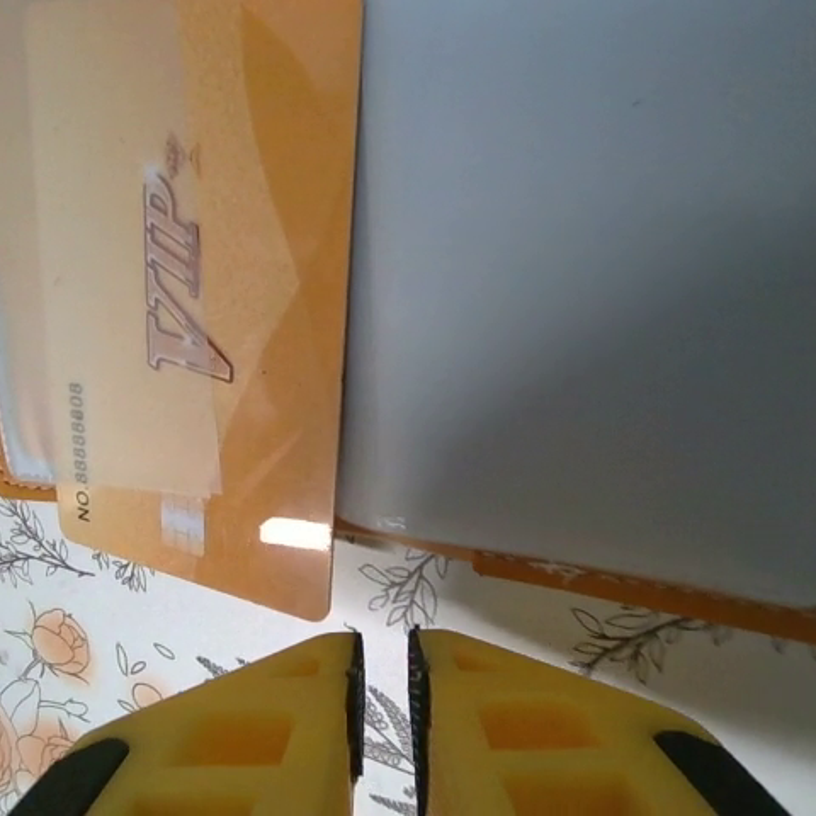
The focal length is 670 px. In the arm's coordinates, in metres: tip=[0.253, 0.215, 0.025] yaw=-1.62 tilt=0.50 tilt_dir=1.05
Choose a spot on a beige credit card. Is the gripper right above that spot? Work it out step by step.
Beige credit card: pixel (240, 92)
Spot straight below the gripper: (426, 611)
Error right in the picture ≈ -0.021 m
Error up in the picture ≈ 0.077 m
Picture right, in the arm's axes = (cos(yaw), sin(yaw)) = (cos(-1.62), sin(-1.62)) = (-0.049, -0.999)
Picture up, in the arm's axes = (-sin(yaw), cos(yaw)) = (0.999, -0.049)
Move = error right × picture right + error up × picture up = -0.021 × (-0.049, -0.999) + 0.077 × (0.999, -0.049) = (0.078, 0.017) m
New position = tip + move = (0.253, 0.215) + (0.078, 0.017) = (0.331, 0.232) m
Distance to move = √(0.078² + 0.017²) = 0.080 m
Lined up (within 0.02 m)? 0.080 ≥ 0.02, so no
